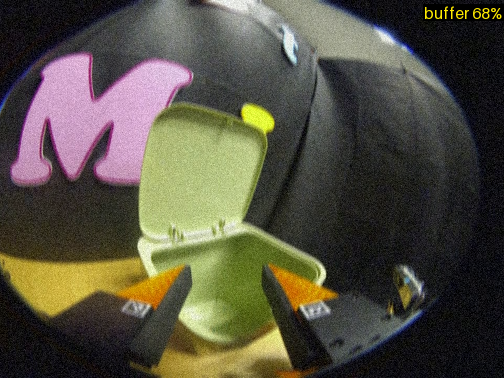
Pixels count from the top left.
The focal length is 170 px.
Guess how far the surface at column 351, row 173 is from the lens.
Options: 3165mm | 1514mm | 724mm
724mm

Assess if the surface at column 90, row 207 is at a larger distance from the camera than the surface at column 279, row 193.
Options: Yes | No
No

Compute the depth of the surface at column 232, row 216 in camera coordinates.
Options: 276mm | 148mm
276mm

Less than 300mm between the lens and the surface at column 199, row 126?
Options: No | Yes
Yes

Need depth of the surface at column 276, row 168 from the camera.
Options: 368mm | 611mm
611mm

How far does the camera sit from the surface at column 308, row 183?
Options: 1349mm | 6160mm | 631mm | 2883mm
631mm

